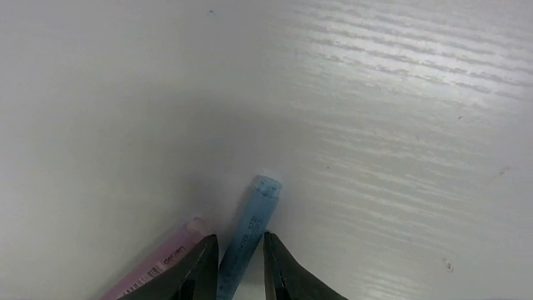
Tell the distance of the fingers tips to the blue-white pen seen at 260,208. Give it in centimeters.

I'd put it at 1.8 centimeters.

